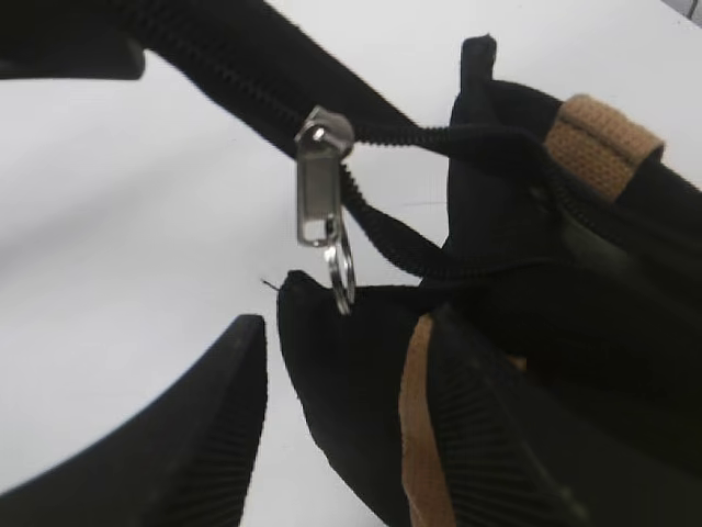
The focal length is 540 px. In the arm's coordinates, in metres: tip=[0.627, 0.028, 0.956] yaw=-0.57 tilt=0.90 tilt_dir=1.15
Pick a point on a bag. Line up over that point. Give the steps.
Bag: pixel (520, 389)
Where the gripper would land: (397, 434)
Offset right in the image ≈ 0.032 m
Offset up in the image ≈ -0.014 m (measured parallel to the ground, though from here the point appears above the landing spot)
Image right, in the arm's axes = (cos(yaw), sin(yaw)) = (cos(-0.57), sin(-0.57)) = (0.842, -0.540)
Image up, in the arm's axes = (-sin(yaw), cos(yaw)) = (0.540, 0.842)
Move = offset right · image right + offset up · image up = 0.032 · (0.842, -0.540) + (-0.014) · (0.540, 0.842) = (0.019, -0.029) m
Target = tip + move = (0.627, 0.028) + (0.019, -0.029) = (0.646, -0.001) m
Length of the move = √(0.019² + (-0.029)²) = 0.035 m
Lined up before the move (within 0.02 m)? 0.035 ≥ 0.02, so no
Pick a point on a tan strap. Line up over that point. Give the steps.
Tan strap: pixel (593, 142)
Where the gripper would land: (397, 434)
Offset right in the image ≈ 0.069 m
Offset up in the image ≈ 0.064 m
Image right, in the arm's axes = (cos(yaw), sin(yaw)) = (cos(-0.57), sin(-0.57)) = (0.842, -0.540)
Image up, in the arm's axes = (-sin(yaw), cos(yaw)) = (0.540, 0.842)
Move = offset right · image right + offset up · image up = 0.069 · (0.842, -0.540) + 0.064 · (0.540, 0.842) = (0.093, 0.017) m
Target = tip + move = (0.627, 0.028) + (0.093, 0.017) = (0.720, 0.045) m
Length of the move = √(0.093² + 0.017²) = 0.095 m
Lined up before the move (within 0.02 m)? 0.095 ≥ 0.02, so no
